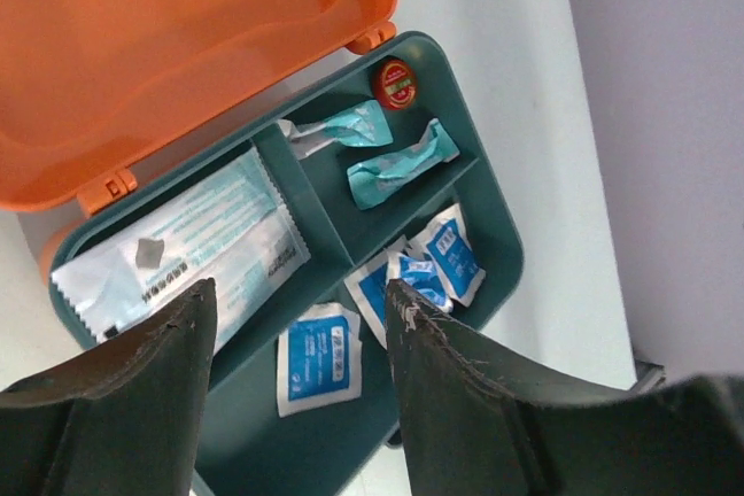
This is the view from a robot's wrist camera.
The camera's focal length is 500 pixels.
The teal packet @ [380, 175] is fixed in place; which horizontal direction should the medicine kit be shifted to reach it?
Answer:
Right.
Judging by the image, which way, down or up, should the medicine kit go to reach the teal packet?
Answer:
Down.
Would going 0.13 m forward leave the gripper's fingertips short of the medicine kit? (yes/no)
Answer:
No.
